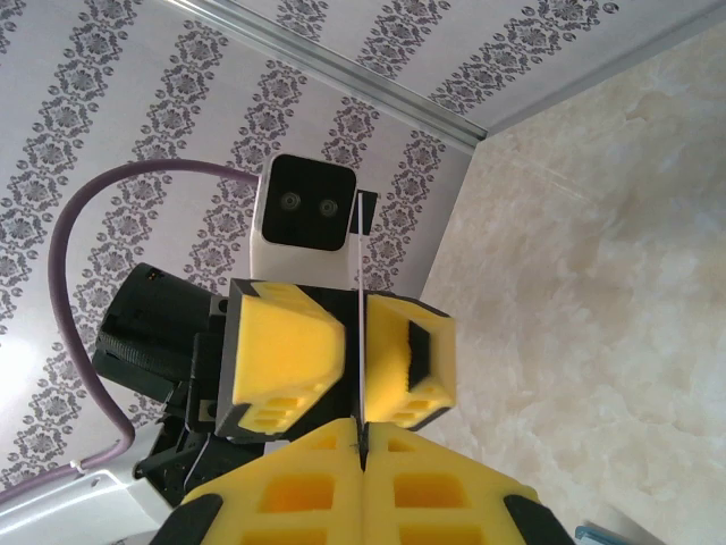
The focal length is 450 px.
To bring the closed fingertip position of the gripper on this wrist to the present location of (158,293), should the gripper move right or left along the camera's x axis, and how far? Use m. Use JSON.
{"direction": "left", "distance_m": 0.116}

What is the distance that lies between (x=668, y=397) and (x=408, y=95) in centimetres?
62.0

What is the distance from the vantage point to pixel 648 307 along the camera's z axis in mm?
321

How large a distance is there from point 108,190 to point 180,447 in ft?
1.770

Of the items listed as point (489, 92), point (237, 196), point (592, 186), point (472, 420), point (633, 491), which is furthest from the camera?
point (237, 196)

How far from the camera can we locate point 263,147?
2.401 ft

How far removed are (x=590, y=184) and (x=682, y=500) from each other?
0.937 ft

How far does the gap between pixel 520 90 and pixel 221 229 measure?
1.628 ft

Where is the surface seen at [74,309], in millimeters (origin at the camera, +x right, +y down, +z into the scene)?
(-441, 49, 675)

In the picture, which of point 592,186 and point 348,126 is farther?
point 348,126

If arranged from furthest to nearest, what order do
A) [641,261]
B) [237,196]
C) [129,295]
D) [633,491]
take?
[237,196], [641,261], [633,491], [129,295]

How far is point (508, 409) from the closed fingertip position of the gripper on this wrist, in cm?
37.2

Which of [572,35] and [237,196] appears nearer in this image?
[572,35]

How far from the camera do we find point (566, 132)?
19.89 inches

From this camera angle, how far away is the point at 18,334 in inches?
25.91

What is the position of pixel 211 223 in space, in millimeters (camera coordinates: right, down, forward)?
(-245, -88, 719)

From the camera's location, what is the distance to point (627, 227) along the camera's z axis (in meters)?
0.367

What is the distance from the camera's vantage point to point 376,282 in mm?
786

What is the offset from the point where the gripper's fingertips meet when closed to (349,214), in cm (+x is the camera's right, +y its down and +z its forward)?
(-0.7, -6.6, 12.4)

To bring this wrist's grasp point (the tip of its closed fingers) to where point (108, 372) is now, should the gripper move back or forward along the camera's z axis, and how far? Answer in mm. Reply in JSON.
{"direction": "forward", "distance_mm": 167}

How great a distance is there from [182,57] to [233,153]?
0.543 feet

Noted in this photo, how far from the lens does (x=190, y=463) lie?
0.903 feet

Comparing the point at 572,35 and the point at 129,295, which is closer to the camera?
the point at 129,295

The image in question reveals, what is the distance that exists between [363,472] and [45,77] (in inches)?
32.27

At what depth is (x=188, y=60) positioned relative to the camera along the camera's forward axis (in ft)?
2.289

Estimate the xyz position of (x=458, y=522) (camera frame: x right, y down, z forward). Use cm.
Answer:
(1.2, 3.2, 5.7)

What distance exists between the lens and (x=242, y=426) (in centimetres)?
15.0
